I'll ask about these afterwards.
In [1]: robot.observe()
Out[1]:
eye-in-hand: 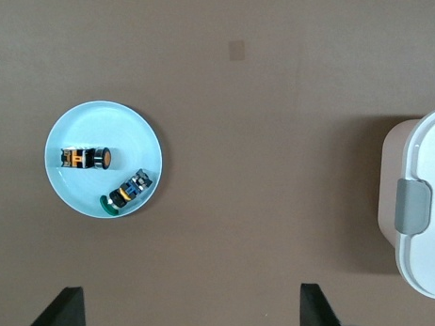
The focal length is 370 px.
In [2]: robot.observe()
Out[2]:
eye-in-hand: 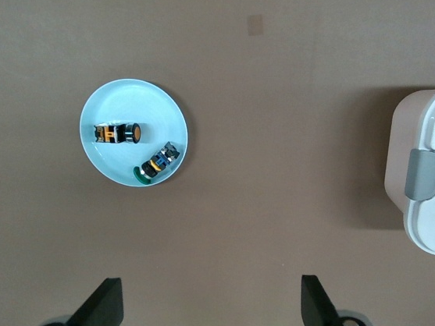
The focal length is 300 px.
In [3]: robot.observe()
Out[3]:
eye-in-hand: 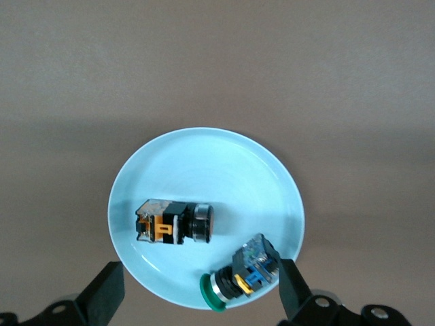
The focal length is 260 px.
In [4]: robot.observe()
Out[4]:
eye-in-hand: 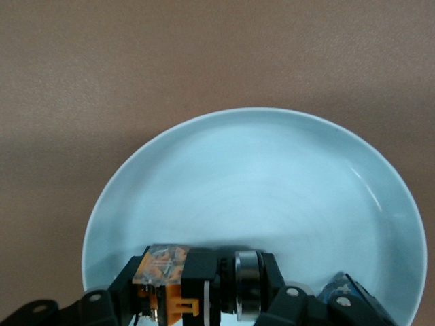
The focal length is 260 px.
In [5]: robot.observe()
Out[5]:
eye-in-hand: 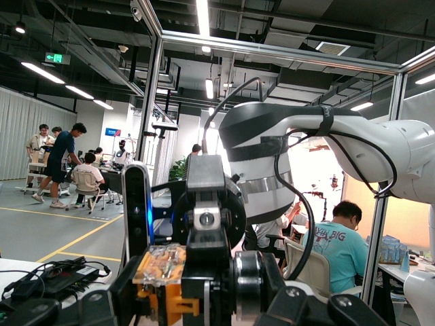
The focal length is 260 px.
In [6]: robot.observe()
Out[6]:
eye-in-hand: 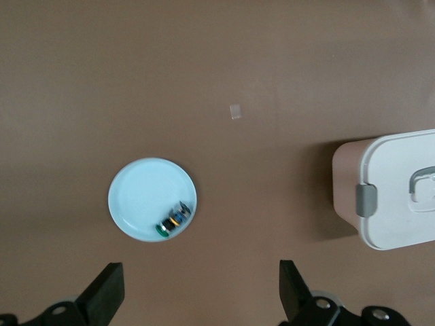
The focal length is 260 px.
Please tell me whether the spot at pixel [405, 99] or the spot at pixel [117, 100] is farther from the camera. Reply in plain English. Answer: It's the spot at pixel [405, 99].
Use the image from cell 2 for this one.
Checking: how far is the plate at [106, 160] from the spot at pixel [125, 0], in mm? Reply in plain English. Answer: Best guess: 267 millimeters.
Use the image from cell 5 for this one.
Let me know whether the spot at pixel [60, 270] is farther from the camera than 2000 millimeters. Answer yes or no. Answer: no
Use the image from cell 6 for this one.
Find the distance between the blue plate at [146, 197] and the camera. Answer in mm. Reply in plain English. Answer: The blue plate at [146, 197] sits about 581 millimeters away.
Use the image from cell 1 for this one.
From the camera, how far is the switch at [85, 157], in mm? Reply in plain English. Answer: Around 546 millimeters.
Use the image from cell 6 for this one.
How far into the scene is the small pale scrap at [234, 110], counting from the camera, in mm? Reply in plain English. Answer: Somewhere near 588 millimeters.
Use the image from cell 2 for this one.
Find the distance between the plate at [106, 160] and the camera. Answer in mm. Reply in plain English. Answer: Somewhere near 554 millimeters.
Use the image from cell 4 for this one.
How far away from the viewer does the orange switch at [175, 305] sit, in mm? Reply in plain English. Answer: I'd say 123 millimeters.
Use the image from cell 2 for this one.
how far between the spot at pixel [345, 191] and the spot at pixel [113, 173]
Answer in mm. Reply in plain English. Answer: My estimate is 417 millimeters.
